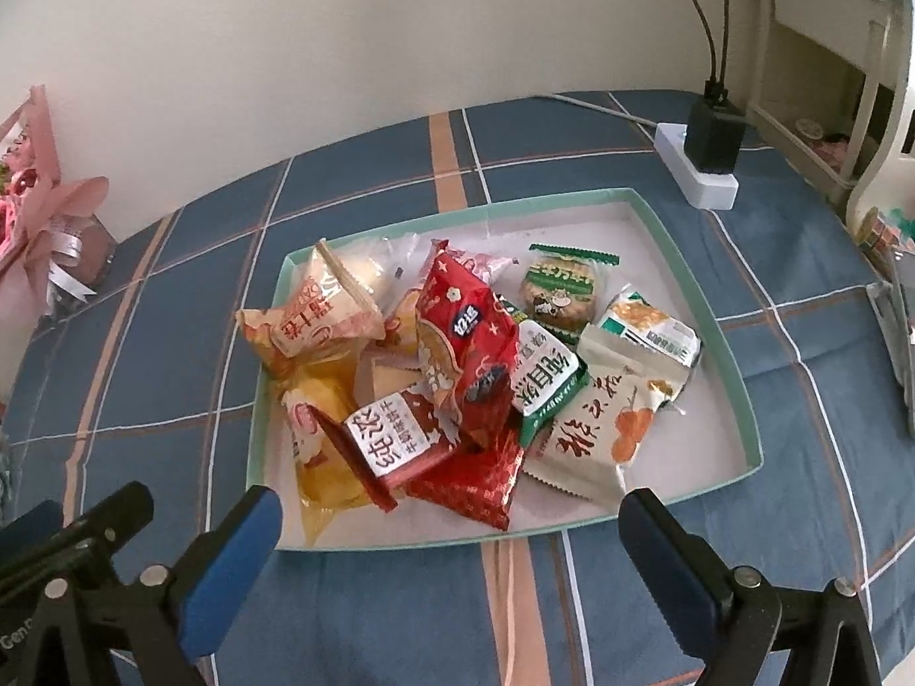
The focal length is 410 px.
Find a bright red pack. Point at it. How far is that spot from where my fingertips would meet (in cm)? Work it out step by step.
Where the fingertips would meet: at (450, 481), depth: about 12.9 cm
Bright red pack: at (466, 335), depth: about 17.2 cm
Forward = object depth - fingertip depth = 17.2 - 12.9 = 4.3 cm
Right of the fingertips: about 0.7 cm
Down from the fingertips: about -5.1 cm
Straight-line distance = sqrt(forward^2 + right^2 + down^2) = sqrt(4.3^2 + 0.7^2 + (-5.1)^2) = 6.7 cm
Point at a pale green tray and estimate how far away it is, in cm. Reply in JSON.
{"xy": [709, 329], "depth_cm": 21.4}
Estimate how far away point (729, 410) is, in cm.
19.8
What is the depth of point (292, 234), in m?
0.376
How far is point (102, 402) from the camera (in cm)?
32.8
